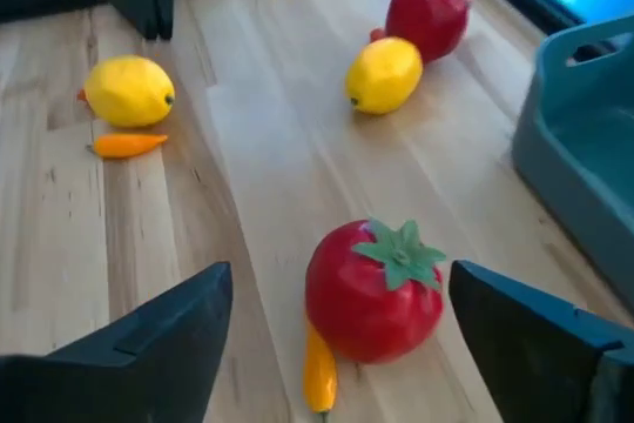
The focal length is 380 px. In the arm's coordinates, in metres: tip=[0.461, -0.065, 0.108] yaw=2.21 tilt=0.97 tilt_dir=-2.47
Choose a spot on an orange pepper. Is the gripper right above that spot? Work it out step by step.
Orange pepper: at (317, 370)
Spot straight below the gripper: (341, 352)
Offset right in the image: about -0.012 m
Offset up in the image: about -0.002 m
Image right, in the arm's axes = (cos(yaw), sin(yaw)) = (cos(2.21), sin(2.21)) = (-0.597, 0.803)
Image up, in the arm's axes = (-sin(yaw), cos(yaw)) = (-0.803, -0.597)
Move = offset right * image right + offset up * image up = -0.012 * (-0.597, 0.803) + (-0.002) * (-0.803, -0.597) = (0.009, -0.008) m
New position = tip + move = (0.461, -0.065) + (0.009, -0.008) = (0.470, -0.073) m
Length of the move = sqrt(0.009^2 + (-0.008)^2) = 0.012 m
Lined up (within 0.02 m)? 0.012 < 0.02, so yes
